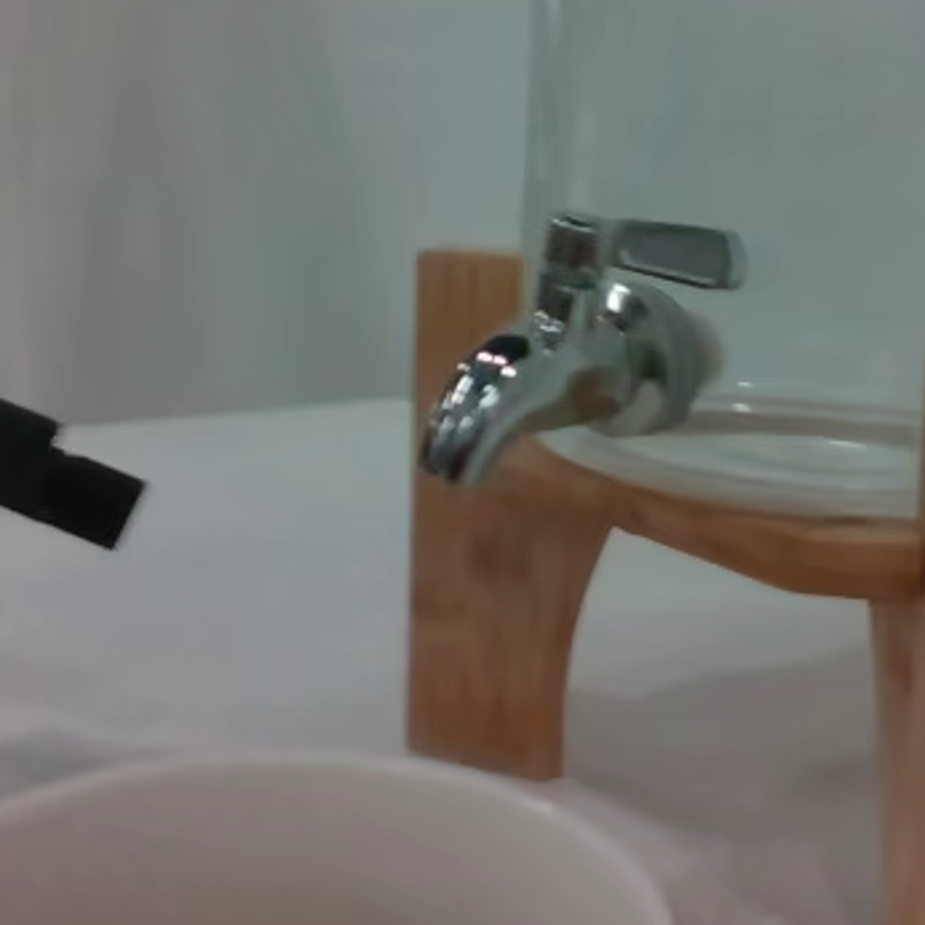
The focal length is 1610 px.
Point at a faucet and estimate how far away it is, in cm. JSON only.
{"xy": [605, 354], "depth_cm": 34.8}
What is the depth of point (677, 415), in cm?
35.8
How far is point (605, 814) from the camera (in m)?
0.444
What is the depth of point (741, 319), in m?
0.355
